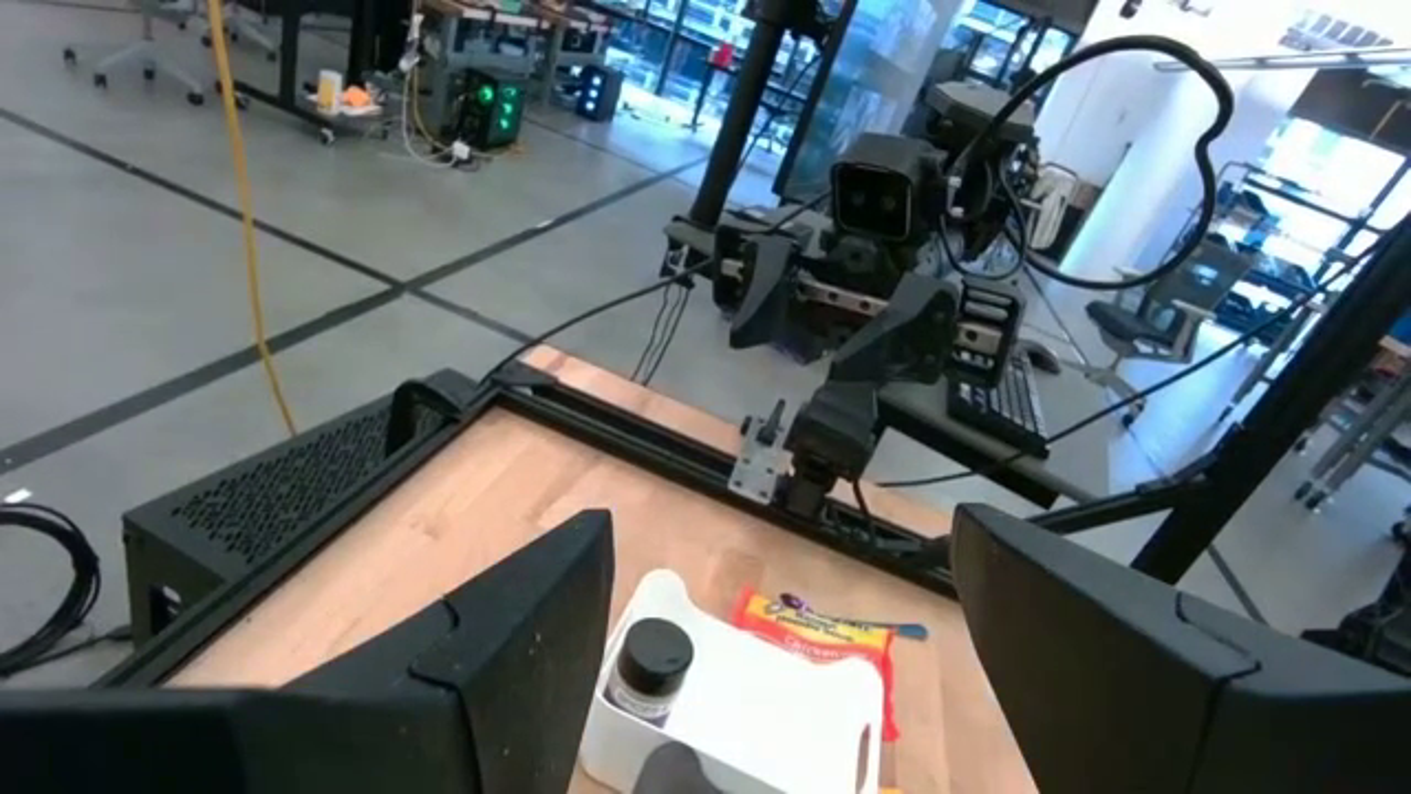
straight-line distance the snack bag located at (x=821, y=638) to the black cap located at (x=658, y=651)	22 cm
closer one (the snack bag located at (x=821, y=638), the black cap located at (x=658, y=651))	the black cap
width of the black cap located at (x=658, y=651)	4 cm
